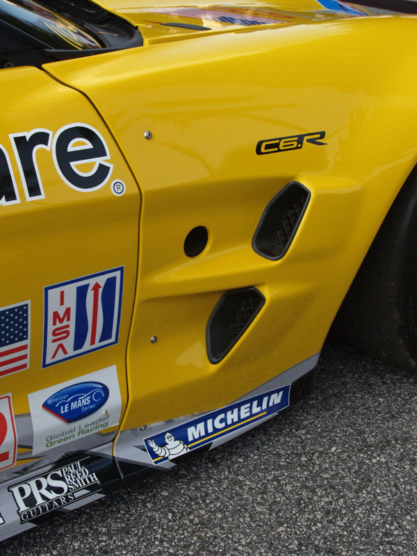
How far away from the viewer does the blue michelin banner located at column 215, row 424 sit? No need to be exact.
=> 235 centimetres, roughly.
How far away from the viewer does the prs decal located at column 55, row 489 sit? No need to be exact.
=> 211 centimetres, roughly.
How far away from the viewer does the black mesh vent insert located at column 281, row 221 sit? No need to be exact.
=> 223 centimetres, roughly.
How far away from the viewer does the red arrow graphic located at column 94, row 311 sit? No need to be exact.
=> 202 centimetres, roughly.
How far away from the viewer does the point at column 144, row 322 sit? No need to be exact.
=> 212 centimetres, roughly.
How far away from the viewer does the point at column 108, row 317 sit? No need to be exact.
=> 205 centimetres, roughly.
